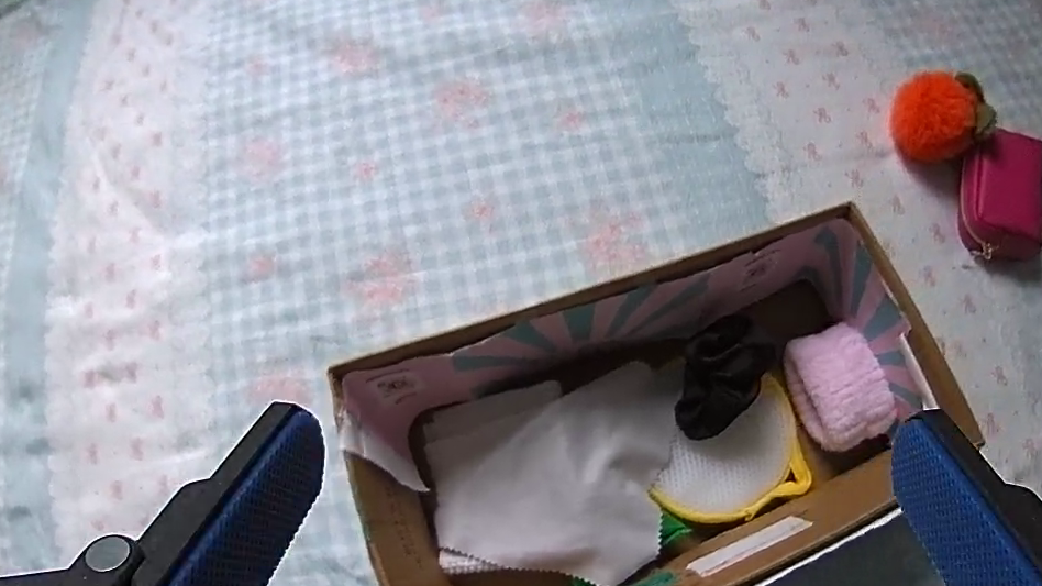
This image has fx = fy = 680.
> To put the white cloth seen at (556, 490) at the magenta pouch seen at (1006, 196), which way in the frame must it move? Answer with up or down.
up
> Looking through the camera, how would the magenta pouch seen at (1006, 196) have to move, left/right, up/down and forward/back, to end up at the pink fluffy roll seen at (842, 387)? Measure in m.
left by 0.164 metres, down by 0.120 metres, back by 0.072 metres
> What is the camera-frame offset (left/right, up/down, forward/back) of the black scrunchie seen at (720, 387) relative to the orange pompom seen at (934, 112)? Measure in m.
left by 0.185 metres, down by 0.179 metres, back by 0.095 metres
> hey, in this photo is the magenta pouch seen at (1006, 196) on the left or right side of the white cloth seen at (556, 490)?
right
